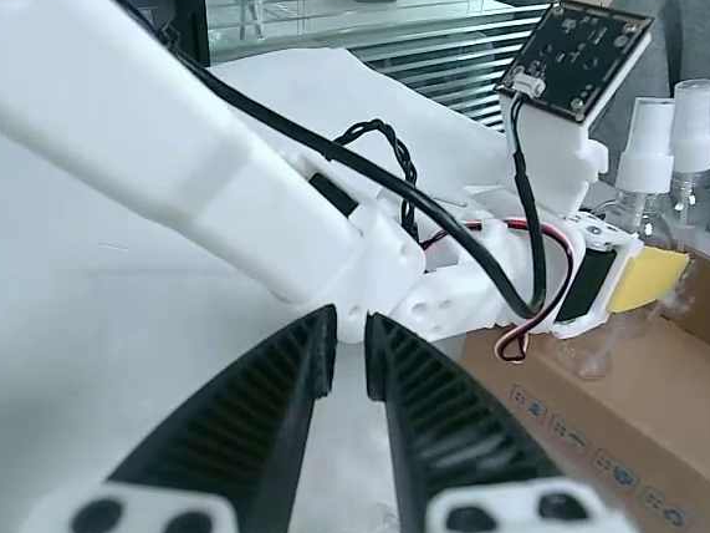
Query: Camera-wise, the spot at (x=187, y=328) or the spot at (x=347, y=293), which is closer? Return JSON.
Result: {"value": "spot at (x=347, y=293)"}
Query: I want to know how far the spot at (x=657, y=350) is from the camera. Answer in metres. Return JSON.
Result: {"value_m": 0.326}
Query: Say the depth of the spot at (x=562, y=279). Answer in metres. Return JSON.
Result: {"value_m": 0.210}
Query: Looking at this photo, what's the depth of the spot at (x=76, y=233) (metres)? Return JSON.
Result: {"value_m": 0.400}
